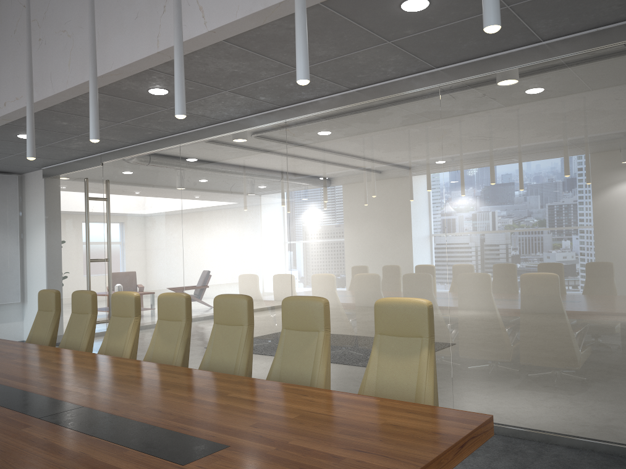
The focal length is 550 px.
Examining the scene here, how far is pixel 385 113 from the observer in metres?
5.79

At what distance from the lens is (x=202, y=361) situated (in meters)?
4.73

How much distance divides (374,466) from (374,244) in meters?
3.83

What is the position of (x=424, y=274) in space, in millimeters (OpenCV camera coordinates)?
(1123, 400, 5501)

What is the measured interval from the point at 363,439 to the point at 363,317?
3502mm

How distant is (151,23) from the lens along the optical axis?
15.5 feet

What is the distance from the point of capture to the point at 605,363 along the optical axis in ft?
14.8

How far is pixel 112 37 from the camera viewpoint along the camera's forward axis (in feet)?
16.7

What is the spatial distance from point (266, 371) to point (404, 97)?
144 inches

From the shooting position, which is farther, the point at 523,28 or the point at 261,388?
the point at 523,28

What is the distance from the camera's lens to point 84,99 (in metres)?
5.98

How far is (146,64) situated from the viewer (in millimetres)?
4949

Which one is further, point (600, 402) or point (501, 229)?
point (501, 229)

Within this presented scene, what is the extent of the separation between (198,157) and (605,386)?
558cm

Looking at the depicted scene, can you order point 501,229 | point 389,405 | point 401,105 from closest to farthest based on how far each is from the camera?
1. point 389,405
2. point 501,229
3. point 401,105

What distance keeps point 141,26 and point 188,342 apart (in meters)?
2.85

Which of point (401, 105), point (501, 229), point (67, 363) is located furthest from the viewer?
point (401, 105)

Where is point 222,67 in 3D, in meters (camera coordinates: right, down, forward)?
(-0.85, -1.57, 5.14)

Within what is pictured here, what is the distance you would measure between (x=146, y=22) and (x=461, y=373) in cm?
431

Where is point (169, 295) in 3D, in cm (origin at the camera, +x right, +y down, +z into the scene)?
(-136, 58, 518)

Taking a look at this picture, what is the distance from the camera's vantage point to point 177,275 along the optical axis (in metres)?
7.90

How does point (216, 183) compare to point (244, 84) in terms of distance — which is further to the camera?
point (216, 183)

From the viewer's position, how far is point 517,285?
4.94 meters
